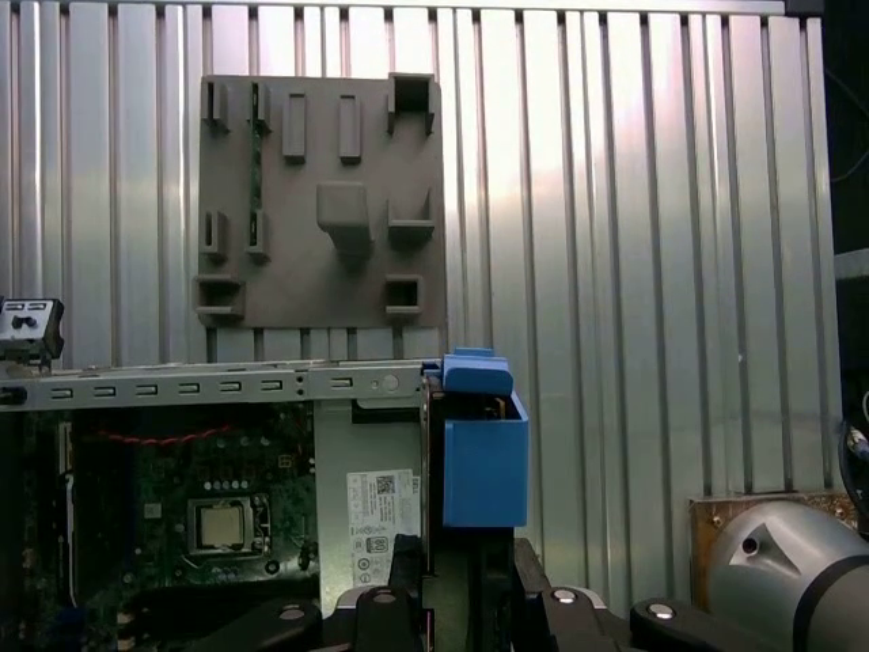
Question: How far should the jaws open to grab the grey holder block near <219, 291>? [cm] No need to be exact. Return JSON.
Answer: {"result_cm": 4}

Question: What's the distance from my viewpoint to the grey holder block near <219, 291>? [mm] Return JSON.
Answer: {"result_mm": 428}

